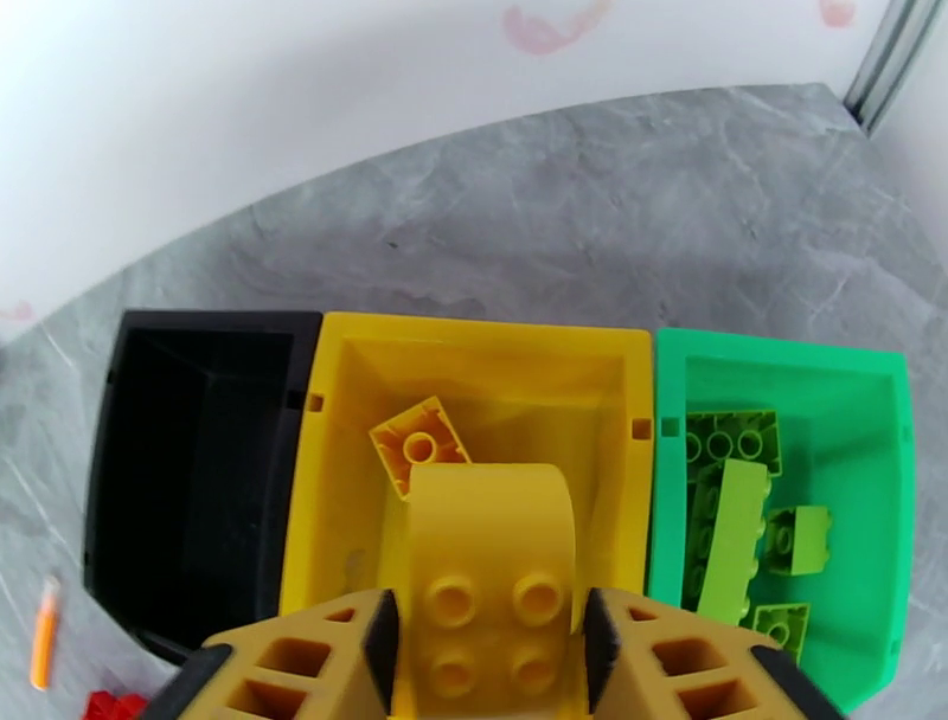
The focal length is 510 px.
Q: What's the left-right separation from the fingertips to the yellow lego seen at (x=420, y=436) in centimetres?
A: left: 2.8
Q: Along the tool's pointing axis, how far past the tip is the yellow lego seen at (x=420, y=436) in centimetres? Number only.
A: 10.6
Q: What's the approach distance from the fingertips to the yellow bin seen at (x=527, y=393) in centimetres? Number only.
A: 13.4
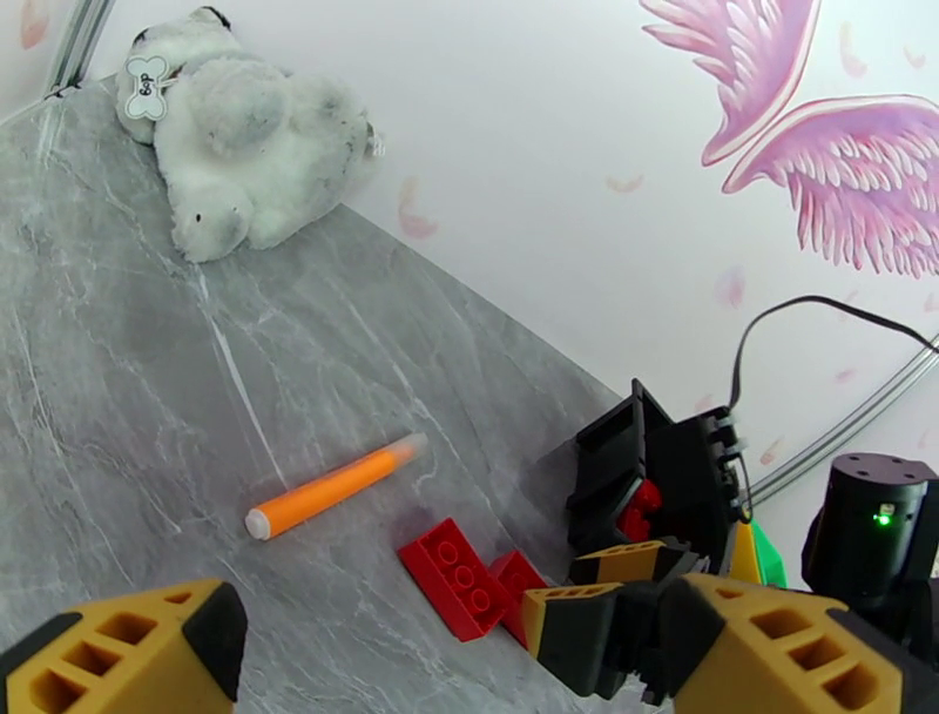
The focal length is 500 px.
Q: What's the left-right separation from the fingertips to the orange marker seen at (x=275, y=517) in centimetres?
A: left: 8.4
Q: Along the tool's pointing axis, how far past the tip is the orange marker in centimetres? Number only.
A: 9.6
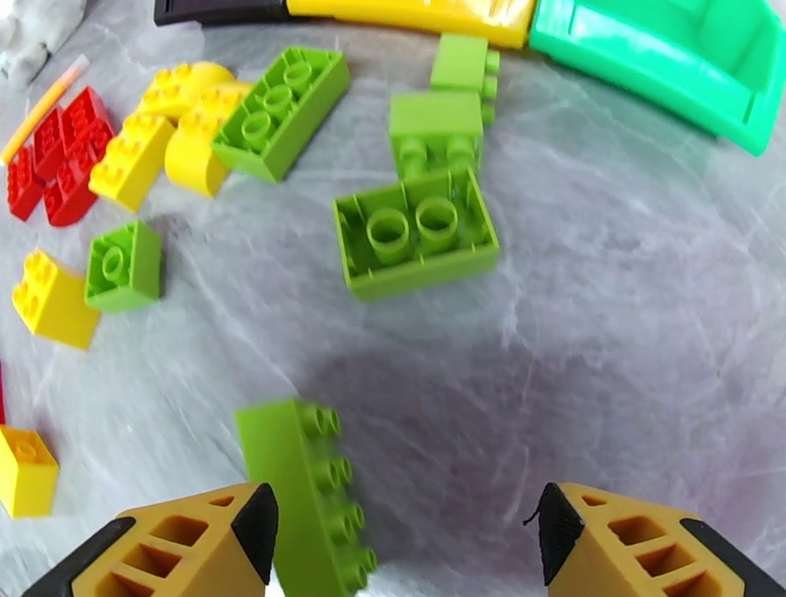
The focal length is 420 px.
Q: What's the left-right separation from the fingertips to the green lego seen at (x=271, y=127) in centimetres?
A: left: 5.5
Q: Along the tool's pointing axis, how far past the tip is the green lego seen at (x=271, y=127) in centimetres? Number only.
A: 10.8
